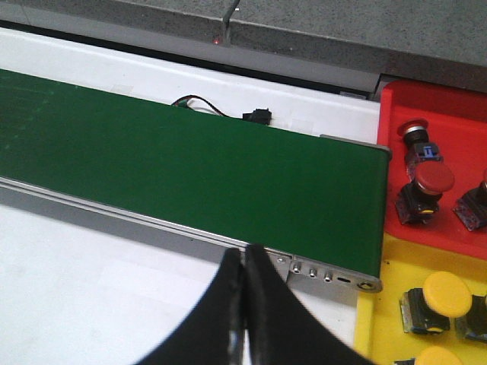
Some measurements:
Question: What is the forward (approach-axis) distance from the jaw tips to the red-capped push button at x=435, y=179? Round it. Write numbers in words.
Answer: Twenty-six centimetres.

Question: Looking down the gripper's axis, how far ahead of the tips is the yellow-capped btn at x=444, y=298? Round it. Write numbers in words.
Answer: Sixteen centimetres.

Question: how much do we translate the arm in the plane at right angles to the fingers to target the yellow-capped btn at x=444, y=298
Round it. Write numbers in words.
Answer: Right: sixteen centimetres, down: thirteen centimetres.

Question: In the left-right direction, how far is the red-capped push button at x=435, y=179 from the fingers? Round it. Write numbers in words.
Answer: Right: nineteen centimetres.

